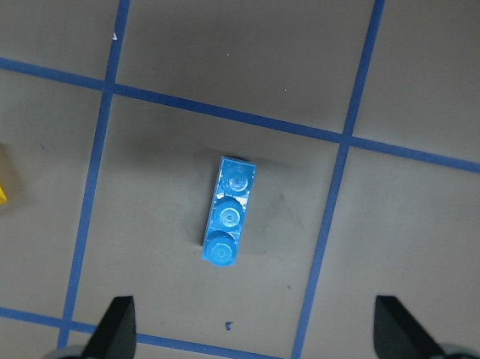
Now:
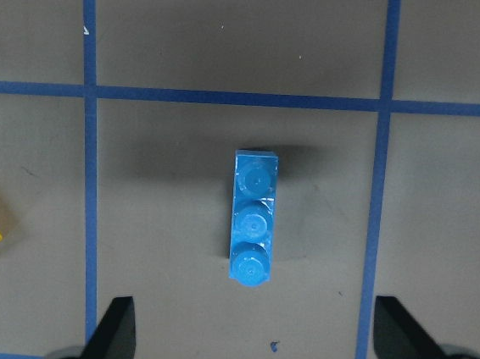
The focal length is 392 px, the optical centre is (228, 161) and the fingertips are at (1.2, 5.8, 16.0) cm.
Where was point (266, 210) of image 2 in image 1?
[240, 207]
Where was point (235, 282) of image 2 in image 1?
[205, 263]
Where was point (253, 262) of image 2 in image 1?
[224, 247]
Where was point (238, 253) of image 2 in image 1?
[213, 239]
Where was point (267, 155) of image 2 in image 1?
[248, 163]
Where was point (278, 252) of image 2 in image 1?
[244, 245]
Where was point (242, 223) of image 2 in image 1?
[220, 214]
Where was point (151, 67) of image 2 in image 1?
[164, 76]
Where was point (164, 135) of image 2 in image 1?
[164, 134]
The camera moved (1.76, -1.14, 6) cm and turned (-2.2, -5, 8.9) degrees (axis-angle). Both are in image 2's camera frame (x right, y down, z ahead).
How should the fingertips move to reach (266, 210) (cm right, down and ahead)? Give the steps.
Same point in image 1: (240, 207)
Lens distortion: small
Without the rotation = (240, 207) rotated by (2.2, 5, -8.9) degrees = (280, 187)
Disparity in y = 187 - 210 = -23 px
Pixels from centre = 187 - 161 = 26 px
Depth = (focal length × move down - pixels from centre × move ahead) / disparity = (392 × (-1.14) - 26 × 6) / (-23) = (-446.88 - 156) / (-23) = -602.88 / (-23) = 26.2 cm
Right of the camera = (x - centre x) × depth / focal length = (266 - 228) × 26.2 / 392 = 2.5 cm
Down from the camera = (y - centre y) × depth / focal length = (210 - 161) × 26.2 / 392 = 3.3 cm
From the fingertips = (right, down, depth) - fingertips = (2.5, 3.3, 26.2) - (1.2, 5.8, 16.0) = (1.3, -2.5, 10.2) cm
Between the fingers? no
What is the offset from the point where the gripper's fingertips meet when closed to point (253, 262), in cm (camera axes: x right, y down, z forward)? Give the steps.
Same point in image 1: (224, 247)
Lens distortion: small
Without the rotation = (224, 247) rotated by (2.2, 5, -8.9) degrees = (270, 229)
Disparity in y = 229 - 262 = -33 px
Pixels from centre = 229 - 161 = 68 px
Depth = (focal length × move down - pixels from centre × move ahead) / disparity = (392 × (-1.14) - 68 × 6) / (-33) = (-446.88 - 408) / (-33) = -854.88 / (-33) = 25.9 cm
Right of the camera = (x - centre x) × depth / focal length = (253 - 228) × 25.9 / 392 = 1.7 cm
Down from the camera = (y - centre y) × depth / focal length = (262 - 161) × 25.9 / 392 = 6.7 cm
From the fingertips = (right, down, depth) - fingertips = (1.7, 6.7, 25.9) - (1.2, 5.8, 16.0) = (0.5, 0.9, 9.9) cm
Between the fingers? no
